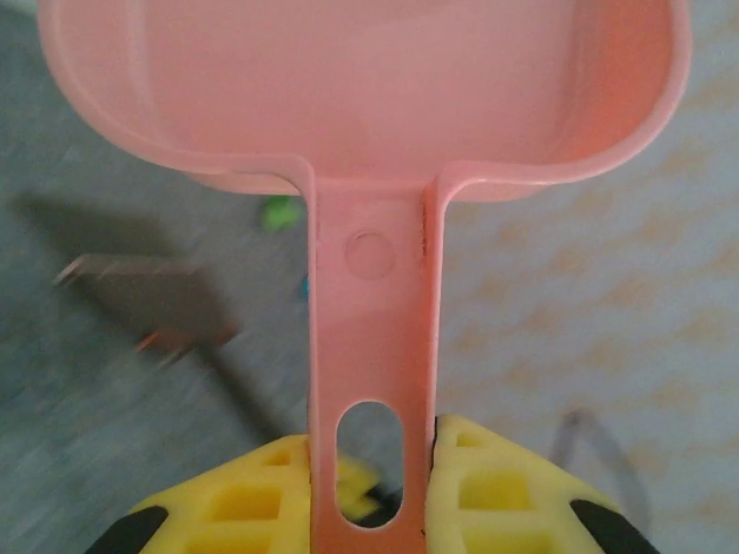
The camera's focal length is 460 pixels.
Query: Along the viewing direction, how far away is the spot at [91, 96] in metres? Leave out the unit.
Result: 0.092
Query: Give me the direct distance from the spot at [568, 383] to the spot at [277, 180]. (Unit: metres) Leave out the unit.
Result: 0.676
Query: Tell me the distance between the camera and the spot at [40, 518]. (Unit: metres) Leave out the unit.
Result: 0.310
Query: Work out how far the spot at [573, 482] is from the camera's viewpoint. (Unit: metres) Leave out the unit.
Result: 0.067
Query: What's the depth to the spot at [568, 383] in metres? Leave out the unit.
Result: 0.671
